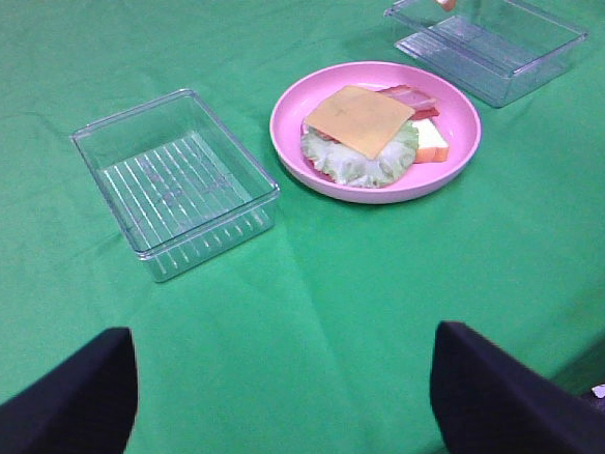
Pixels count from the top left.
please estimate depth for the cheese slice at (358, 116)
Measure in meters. About 0.518 m
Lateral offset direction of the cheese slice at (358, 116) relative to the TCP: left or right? Right
